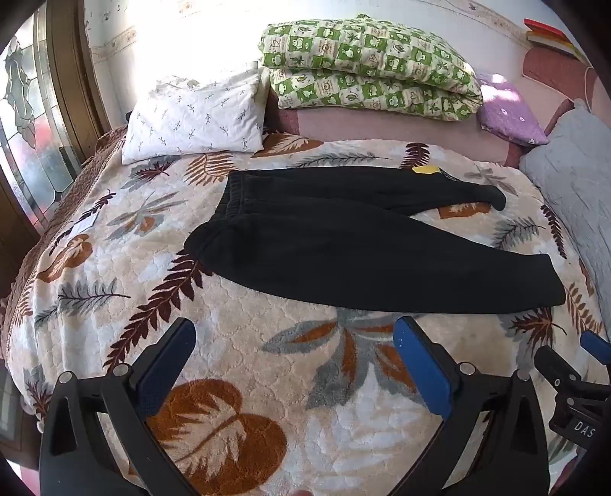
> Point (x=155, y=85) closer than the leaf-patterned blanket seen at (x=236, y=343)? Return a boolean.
false
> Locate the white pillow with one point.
(x=194, y=118)
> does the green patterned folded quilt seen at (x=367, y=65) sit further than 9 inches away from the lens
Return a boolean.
true
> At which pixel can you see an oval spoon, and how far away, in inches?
This photo doesn't show any oval spoon.
